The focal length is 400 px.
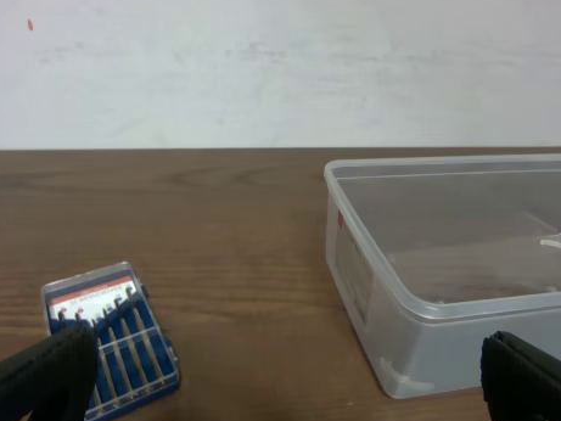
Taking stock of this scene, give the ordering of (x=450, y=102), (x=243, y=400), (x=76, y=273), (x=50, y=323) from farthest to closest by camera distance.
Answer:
(x=450, y=102)
(x=76, y=273)
(x=50, y=323)
(x=243, y=400)

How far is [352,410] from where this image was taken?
0.257m

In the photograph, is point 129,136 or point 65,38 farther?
point 129,136

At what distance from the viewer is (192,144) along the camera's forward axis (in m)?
0.587

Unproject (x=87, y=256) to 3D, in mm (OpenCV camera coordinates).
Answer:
(-182, 43, 377)

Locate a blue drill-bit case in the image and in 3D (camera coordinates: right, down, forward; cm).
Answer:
(112, 338), at (-12.1, 9.3, 28.7)

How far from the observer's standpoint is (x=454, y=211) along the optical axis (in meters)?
0.391

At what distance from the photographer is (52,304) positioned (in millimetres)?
317

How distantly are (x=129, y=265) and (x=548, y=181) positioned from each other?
0.431 meters

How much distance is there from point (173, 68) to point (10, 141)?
250 mm

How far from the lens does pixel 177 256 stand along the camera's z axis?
0.385 metres

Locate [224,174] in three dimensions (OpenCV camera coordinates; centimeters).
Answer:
(-7.4, -4.8, 53.2)

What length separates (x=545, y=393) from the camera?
0.070 metres

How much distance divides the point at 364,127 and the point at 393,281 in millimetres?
431

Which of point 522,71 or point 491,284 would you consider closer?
point 491,284

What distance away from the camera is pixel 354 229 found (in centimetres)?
26.2

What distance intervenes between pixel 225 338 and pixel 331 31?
1.385 ft

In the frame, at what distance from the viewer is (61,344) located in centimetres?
8.4
